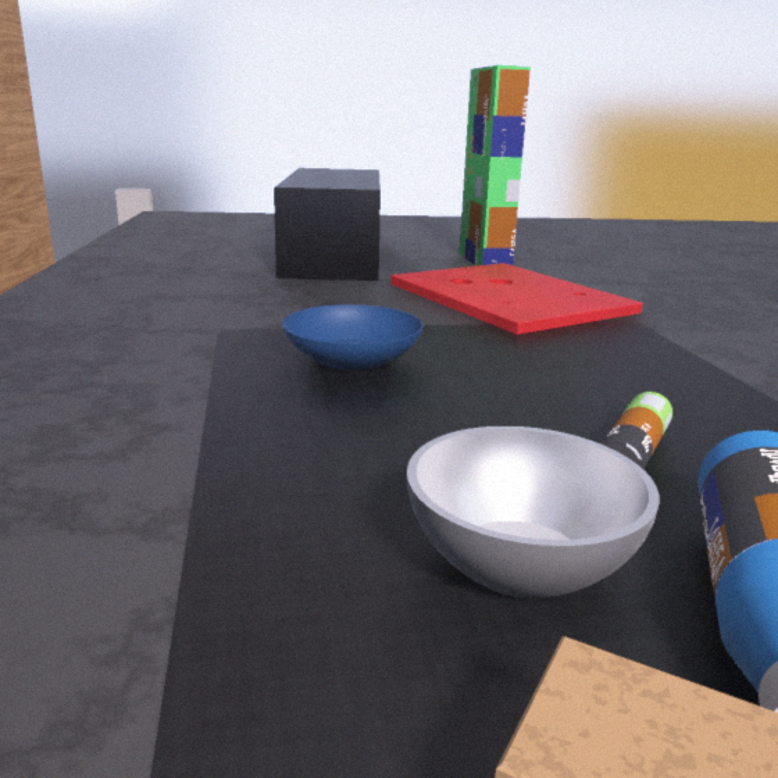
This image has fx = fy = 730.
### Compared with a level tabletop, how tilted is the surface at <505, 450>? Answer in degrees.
About 74 deg

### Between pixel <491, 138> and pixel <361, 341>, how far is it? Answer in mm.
About 313 millimeters

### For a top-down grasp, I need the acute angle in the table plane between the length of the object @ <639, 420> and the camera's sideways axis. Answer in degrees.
About 60 deg

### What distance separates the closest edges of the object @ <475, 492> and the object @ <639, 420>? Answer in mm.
About 37 millimeters

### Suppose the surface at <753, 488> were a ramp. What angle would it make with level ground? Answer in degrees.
About 31 deg

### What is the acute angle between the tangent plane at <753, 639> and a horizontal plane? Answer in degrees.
About 76 deg

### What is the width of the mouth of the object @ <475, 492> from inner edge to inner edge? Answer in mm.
About 78 millimeters

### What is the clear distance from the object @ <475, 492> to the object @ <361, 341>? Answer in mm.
About 146 millimeters

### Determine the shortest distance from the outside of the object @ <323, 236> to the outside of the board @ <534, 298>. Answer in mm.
About 21 millimeters

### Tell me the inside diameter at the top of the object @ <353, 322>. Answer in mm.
About 87 millimeters

